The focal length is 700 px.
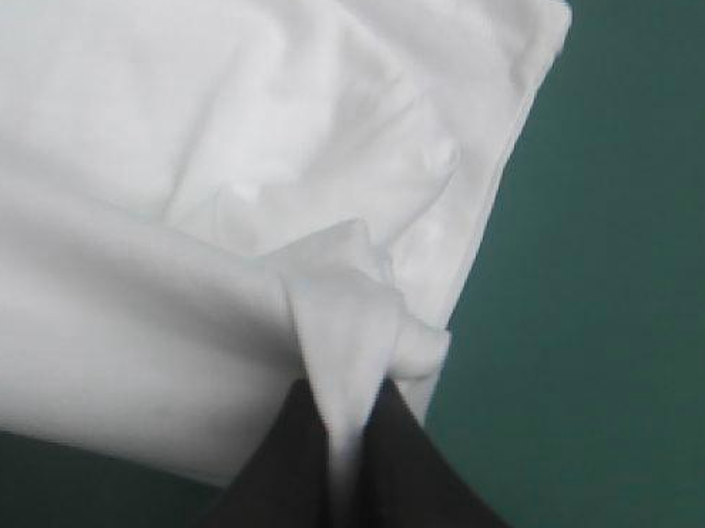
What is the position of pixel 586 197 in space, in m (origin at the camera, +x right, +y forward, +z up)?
(0.082, 0.250, 0.024)

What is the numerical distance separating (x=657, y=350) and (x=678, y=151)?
0.072 m

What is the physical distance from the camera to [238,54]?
0.706 ft

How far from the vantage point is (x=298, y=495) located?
3.27 inches

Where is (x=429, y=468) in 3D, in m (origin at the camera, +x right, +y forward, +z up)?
(0.010, 0.089, -0.026)

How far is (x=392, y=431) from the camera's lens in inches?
3.87

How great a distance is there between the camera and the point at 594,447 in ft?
0.807

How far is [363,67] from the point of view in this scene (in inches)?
8.64

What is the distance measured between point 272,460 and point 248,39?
15.9cm

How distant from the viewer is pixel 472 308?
242 mm

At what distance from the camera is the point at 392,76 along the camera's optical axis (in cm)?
22.0

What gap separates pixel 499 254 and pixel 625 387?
0.209 feet

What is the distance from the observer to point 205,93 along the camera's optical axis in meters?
0.212

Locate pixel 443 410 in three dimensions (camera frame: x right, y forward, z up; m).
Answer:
(0.031, 0.239, -0.049)

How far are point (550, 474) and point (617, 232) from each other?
0.087 metres

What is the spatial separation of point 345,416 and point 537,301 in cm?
15.4

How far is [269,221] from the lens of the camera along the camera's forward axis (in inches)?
7.92

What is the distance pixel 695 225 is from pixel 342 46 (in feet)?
0.464
